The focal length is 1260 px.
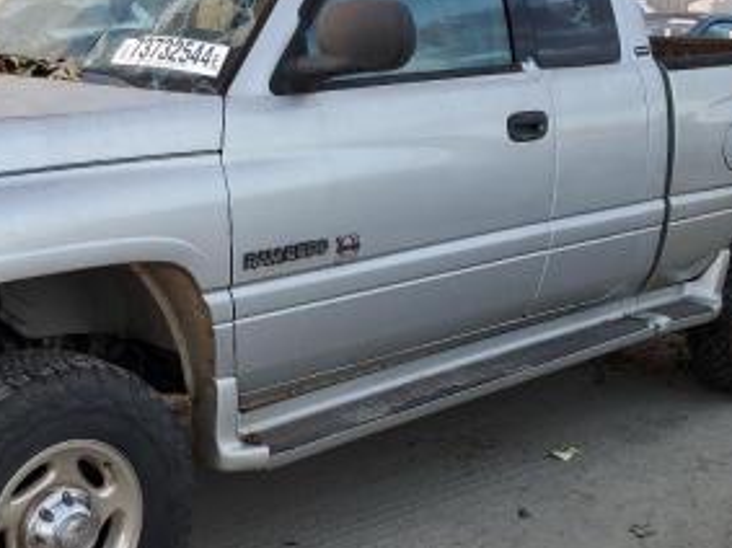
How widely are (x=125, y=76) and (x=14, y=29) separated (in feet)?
2.14

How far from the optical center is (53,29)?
12.3 ft

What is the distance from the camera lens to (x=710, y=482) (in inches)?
184

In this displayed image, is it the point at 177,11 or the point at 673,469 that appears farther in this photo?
the point at 673,469

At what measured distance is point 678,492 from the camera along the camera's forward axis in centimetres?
456

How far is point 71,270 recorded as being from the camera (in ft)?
9.46

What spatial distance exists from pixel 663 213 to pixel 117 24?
2.17m

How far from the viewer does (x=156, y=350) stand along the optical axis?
3.61 m

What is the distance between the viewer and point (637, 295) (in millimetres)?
4953

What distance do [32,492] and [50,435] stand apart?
0.17 m

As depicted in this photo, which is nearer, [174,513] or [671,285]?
[174,513]

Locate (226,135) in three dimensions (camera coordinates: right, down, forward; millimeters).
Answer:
(-356, -354, 3201)

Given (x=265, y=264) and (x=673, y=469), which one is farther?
(x=673, y=469)

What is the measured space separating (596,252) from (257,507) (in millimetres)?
1454

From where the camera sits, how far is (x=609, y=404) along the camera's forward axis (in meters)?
5.49

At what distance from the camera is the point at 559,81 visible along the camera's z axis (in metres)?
4.25

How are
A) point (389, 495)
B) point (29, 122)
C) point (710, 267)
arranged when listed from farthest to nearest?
point (710, 267) → point (389, 495) → point (29, 122)

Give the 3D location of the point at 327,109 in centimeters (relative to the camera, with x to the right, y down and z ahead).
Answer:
(-11, -45, 345)

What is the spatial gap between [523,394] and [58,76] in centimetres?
278

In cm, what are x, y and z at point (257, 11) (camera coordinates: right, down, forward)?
(-30, -72, 344)

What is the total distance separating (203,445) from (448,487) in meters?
1.37

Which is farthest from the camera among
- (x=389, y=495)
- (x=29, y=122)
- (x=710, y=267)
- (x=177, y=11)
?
(x=710, y=267)

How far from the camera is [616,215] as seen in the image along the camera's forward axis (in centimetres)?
453
